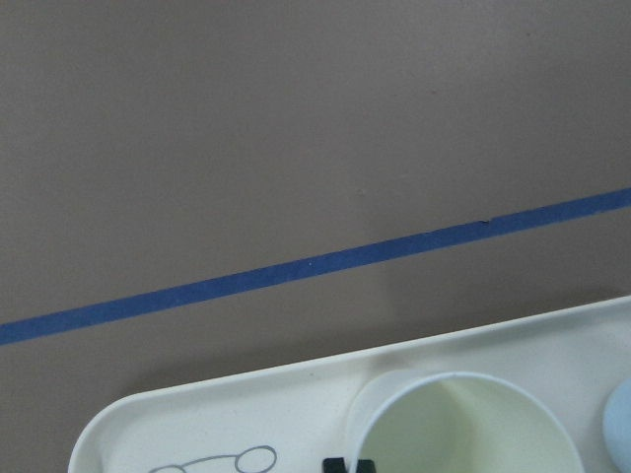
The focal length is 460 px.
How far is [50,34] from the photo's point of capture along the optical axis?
24.8 centimetres

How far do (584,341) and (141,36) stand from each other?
0.281 meters

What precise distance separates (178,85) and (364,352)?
0.169 meters

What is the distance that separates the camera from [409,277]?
23.5 centimetres

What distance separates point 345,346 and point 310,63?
0.153 meters

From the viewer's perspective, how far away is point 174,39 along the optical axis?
0.251 m

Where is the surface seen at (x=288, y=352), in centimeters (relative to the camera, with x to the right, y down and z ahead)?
(-1.4, 5.6, 22.5)

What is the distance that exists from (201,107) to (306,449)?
7.11 inches

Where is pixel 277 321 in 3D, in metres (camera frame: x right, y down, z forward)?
(-0.019, 0.041, 0.227)

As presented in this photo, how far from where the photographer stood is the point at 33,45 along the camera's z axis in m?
0.246

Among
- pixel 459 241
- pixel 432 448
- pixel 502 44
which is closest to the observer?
pixel 432 448

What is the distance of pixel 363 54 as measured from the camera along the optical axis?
0.254 metres

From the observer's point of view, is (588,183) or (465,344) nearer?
(465,344)

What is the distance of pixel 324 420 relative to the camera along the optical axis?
21.8 cm

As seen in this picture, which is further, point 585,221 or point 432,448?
point 585,221

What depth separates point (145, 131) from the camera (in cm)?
24.1

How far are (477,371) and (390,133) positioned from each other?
0.130m

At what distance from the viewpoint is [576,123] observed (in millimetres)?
253

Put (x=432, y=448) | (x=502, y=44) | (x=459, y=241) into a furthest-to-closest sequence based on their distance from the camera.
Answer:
1. (x=502, y=44)
2. (x=459, y=241)
3. (x=432, y=448)

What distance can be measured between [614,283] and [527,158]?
0.079 metres

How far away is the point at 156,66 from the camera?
0.812ft

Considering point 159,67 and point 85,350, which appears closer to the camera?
point 85,350

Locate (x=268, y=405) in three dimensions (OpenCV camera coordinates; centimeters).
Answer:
(-2.2, 7.9, 21.7)
